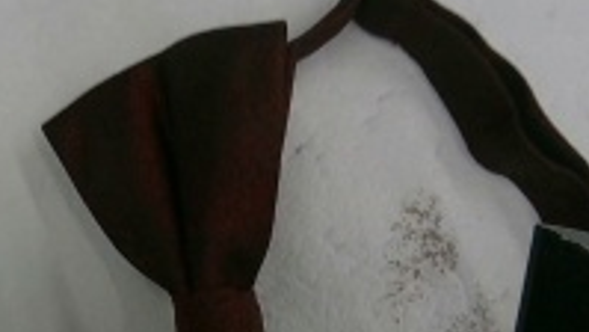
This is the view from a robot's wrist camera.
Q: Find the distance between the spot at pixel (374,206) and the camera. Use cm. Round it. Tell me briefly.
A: Seen from the camera, the spot at pixel (374,206) lies at a depth of 16 cm.
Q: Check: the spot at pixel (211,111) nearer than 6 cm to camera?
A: no
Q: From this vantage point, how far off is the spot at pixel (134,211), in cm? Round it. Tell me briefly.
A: From the viewpoint of this photo, the spot at pixel (134,211) is 12 cm away.
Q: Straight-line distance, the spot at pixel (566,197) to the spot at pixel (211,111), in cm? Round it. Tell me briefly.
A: Going straight from the spot at pixel (566,197) to the spot at pixel (211,111) covers 9 cm.
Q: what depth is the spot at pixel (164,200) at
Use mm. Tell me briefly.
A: The spot at pixel (164,200) is at a depth of 120 mm.
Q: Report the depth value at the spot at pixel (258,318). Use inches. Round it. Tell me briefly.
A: The camera sees the spot at pixel (258,318) at a depth of 5 in.
